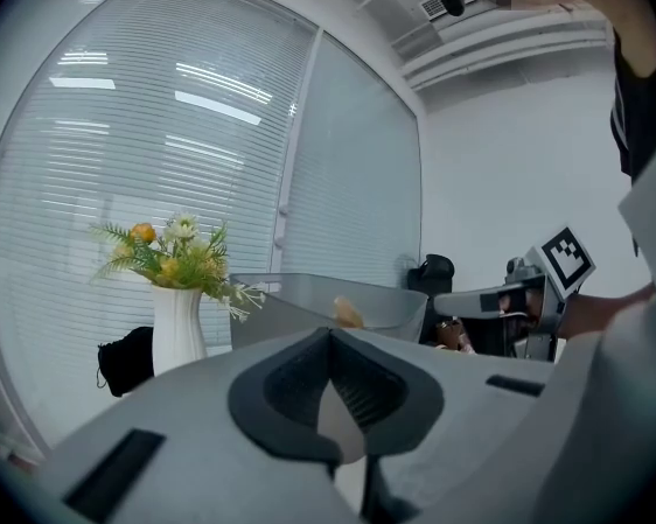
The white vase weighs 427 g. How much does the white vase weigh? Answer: The white vase weighs 427 g.
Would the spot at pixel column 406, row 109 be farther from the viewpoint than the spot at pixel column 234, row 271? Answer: yes
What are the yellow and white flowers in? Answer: A white vase
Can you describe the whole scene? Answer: A gripper with dark jaws is in the foreground of a bright white room. Beyond it are a white vase of yellow and white flowers, a translucent grey bin and a black bag-like item, with large windows and blinds behind them. On the right, a person's arm is beside a device carrying a black-and-white marker.
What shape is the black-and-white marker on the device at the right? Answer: The marker is square.
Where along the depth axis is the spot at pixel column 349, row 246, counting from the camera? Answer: 76.4 centimetres
